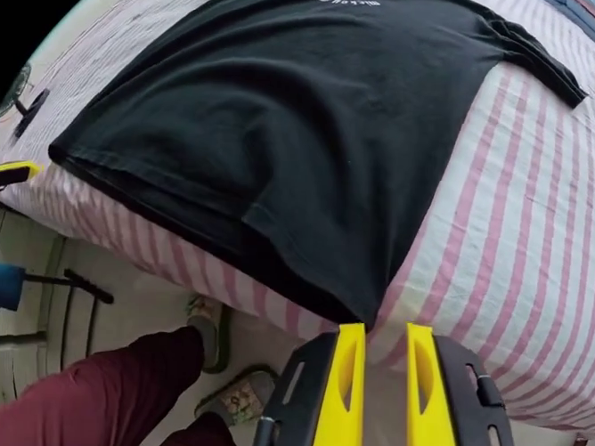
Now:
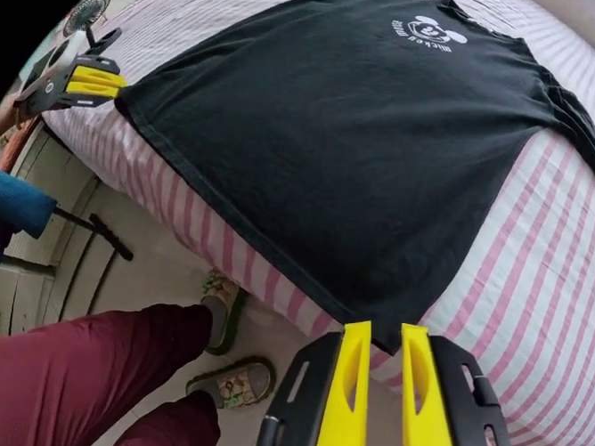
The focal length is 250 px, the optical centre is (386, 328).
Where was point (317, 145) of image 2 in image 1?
[246, 125]
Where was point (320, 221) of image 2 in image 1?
[261, 201]
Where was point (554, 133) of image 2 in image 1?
[507, 64]
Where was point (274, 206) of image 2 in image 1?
[212, 200]
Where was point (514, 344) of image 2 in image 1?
[514, 291]
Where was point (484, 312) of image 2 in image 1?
[472, 260]
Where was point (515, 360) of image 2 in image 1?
[518, 309]
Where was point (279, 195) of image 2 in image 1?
[214, 187]
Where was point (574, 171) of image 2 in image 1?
[538, 98]
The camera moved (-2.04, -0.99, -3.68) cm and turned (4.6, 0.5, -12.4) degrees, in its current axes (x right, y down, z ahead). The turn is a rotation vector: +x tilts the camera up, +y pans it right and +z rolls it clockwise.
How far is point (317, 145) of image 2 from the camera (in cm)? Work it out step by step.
In image 1: (246, 125)
Lens distortion: too large to triangulate
Estimated depth ≈ 23.1 cm
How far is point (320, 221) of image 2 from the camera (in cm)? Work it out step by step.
In image 1: (261, 201)
Lens distortion: too large to triangulate
Estimated depth ≈ 23.7 cm
